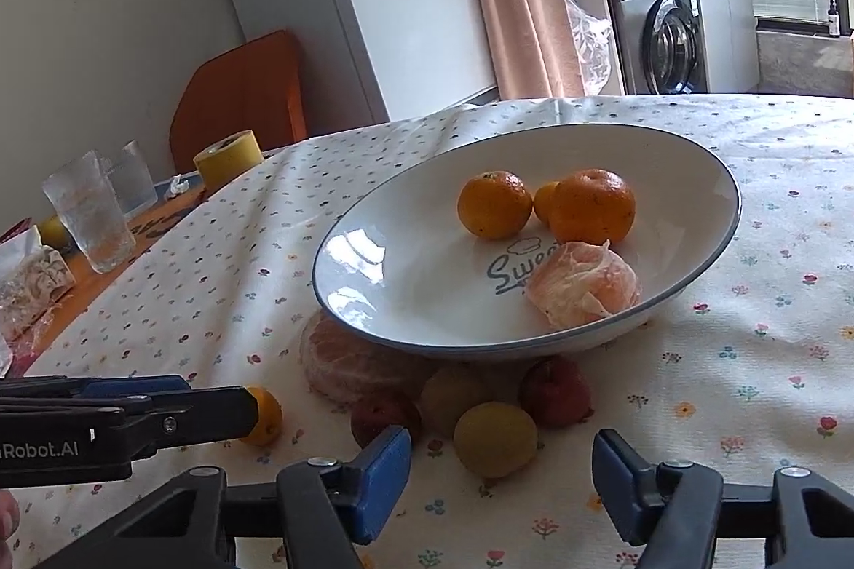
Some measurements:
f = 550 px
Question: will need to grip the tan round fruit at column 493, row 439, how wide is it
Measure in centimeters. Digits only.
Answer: 2.8

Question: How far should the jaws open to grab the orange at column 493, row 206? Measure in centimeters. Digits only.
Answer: 4.0

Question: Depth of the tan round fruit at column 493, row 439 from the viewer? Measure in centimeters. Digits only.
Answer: 17.4

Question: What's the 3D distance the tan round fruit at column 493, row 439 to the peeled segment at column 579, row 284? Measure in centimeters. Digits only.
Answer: 6.4

